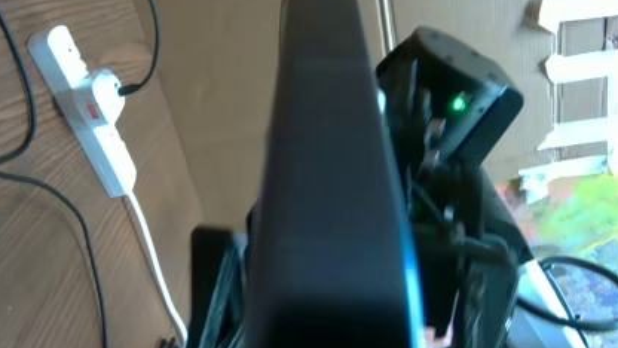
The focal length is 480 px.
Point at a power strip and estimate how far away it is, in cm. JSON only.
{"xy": [91, 101], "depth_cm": 51.7}
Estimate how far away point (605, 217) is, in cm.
108.2
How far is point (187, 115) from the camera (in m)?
0.96
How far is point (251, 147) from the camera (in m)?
0.99
